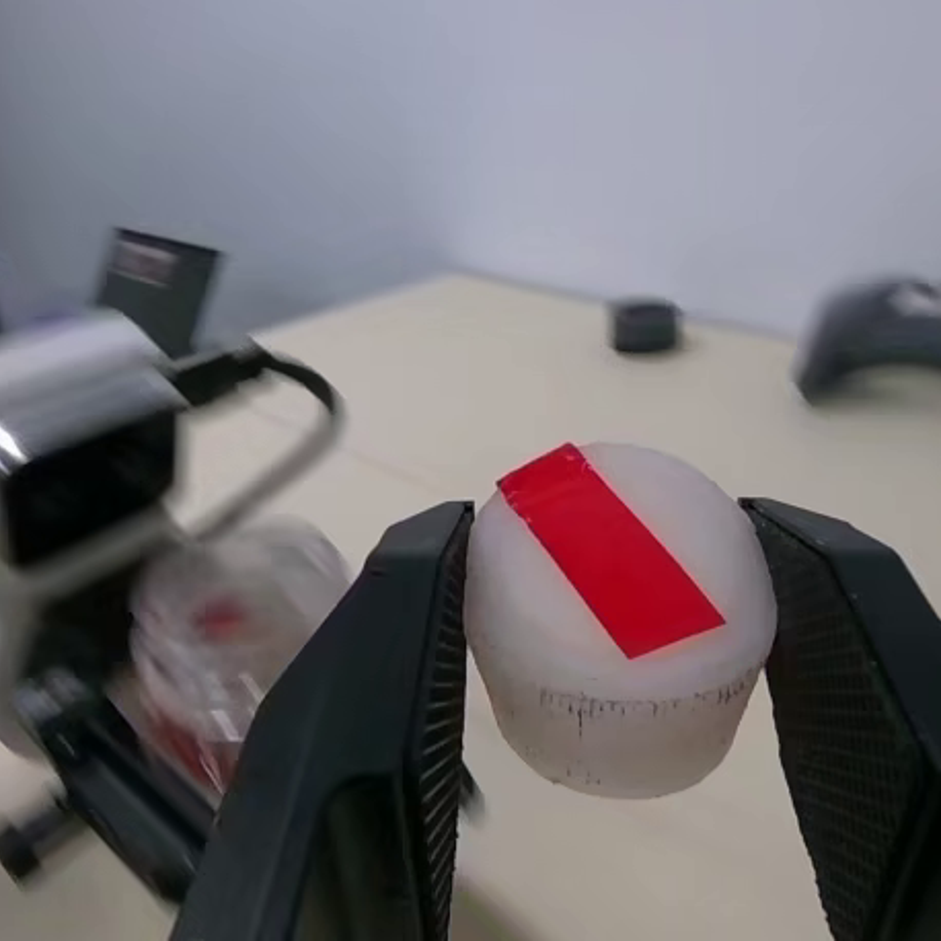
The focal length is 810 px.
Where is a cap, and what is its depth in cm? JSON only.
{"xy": [617, 607], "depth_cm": 8.1}
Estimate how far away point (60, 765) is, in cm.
16.9
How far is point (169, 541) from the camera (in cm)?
20.1
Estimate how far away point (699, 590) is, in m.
0.082
